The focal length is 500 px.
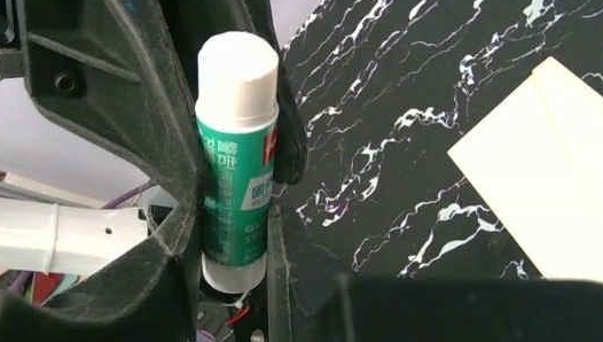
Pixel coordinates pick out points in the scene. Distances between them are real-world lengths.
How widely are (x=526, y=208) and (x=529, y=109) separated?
80 millimetres

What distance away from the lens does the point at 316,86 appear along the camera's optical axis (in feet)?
1.965

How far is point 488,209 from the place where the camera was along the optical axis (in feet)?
1.315

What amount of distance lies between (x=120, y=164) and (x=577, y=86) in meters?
0.643

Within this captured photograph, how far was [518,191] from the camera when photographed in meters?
0.387

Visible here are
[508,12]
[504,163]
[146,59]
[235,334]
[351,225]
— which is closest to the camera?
[146,59]

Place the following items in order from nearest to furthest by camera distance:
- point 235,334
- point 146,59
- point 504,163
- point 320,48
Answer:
point 146,59 → point 504,163 → point 235,334 → point 320,48

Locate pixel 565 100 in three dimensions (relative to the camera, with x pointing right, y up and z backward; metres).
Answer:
(0.196, 0.053, -0.382)

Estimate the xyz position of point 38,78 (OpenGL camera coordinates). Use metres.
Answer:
(-0.077, 0.027, -0.139)

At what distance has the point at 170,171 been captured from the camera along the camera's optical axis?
12.6cm

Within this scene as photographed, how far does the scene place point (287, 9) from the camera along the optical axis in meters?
0.686

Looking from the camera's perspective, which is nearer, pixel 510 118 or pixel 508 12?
pixel 510 118

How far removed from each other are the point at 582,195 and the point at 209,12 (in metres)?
0.307

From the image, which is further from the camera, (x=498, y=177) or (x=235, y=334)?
(x=235, y=334)

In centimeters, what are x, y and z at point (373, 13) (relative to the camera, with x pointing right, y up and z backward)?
(8.1, 18.1, -56.9)

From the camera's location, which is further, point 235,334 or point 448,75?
point 235,334

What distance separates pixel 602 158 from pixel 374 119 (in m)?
0.214

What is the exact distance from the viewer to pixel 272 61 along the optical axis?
10.7 cm

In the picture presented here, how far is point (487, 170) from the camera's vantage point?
41.0cm

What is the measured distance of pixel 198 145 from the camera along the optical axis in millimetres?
118

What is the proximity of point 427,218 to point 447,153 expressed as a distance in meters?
0.060

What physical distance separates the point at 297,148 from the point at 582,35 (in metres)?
0.345

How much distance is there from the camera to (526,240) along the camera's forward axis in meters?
0.371
